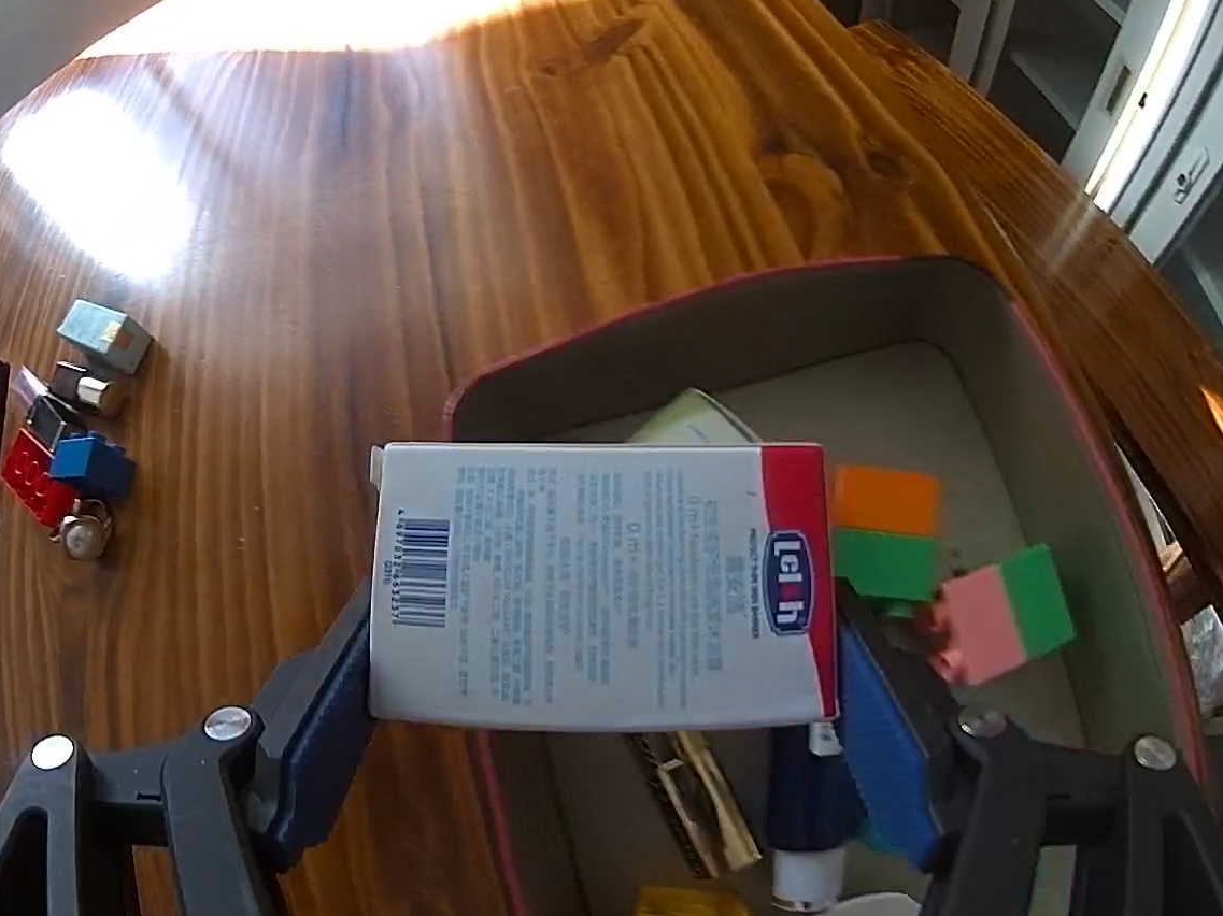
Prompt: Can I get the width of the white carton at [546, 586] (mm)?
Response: 43 mm

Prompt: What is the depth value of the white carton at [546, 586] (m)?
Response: 0.095 m

